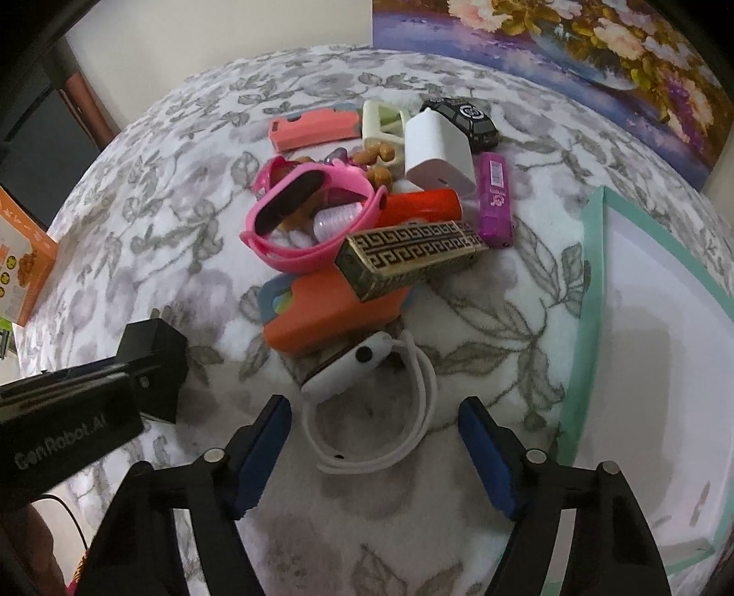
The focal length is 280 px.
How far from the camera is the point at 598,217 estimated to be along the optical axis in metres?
0.117

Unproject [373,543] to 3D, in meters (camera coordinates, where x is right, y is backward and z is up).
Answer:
(0.001, -0.099, -0.100)

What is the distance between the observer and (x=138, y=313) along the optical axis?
0.146m

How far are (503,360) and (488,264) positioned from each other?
5.2cm

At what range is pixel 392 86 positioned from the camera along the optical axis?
21.6 centimetres

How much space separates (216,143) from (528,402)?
0.319 meters

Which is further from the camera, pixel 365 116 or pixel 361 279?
pixel 365 116

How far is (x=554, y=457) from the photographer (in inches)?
3.76

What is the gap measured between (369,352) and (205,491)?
0.069 metres

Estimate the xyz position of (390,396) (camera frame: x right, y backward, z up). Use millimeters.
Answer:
(8, -122, -33)

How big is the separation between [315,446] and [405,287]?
76 mm

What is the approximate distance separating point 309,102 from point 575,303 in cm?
28.8

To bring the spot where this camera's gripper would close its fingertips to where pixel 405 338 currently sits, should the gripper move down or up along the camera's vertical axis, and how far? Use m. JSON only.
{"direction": "up", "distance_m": 0.030}

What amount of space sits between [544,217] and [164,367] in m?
0.233

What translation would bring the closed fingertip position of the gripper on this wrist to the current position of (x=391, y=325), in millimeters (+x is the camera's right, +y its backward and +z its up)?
(8, -4, 35)

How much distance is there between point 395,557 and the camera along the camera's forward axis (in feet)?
0.313

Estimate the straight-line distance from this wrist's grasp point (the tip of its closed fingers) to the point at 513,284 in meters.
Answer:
0.093

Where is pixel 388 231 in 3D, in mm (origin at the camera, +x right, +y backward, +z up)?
(6, -101, 34)

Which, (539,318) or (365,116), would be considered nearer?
(539,318)

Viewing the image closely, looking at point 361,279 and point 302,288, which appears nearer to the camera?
point 361,279

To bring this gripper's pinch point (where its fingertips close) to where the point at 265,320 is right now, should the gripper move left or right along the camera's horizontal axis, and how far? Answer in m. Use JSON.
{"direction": "left", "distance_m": 0.047}

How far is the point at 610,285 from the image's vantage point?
5.05 inches

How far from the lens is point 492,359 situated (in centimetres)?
12.4

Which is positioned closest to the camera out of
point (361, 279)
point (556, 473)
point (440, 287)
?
point (556, 473)

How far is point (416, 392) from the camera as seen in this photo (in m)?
0.109

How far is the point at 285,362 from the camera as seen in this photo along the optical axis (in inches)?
5.11

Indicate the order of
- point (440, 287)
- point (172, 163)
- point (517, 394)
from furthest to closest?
1. point (172, 163)
2. point (440, 287)
3. point (517, 394)
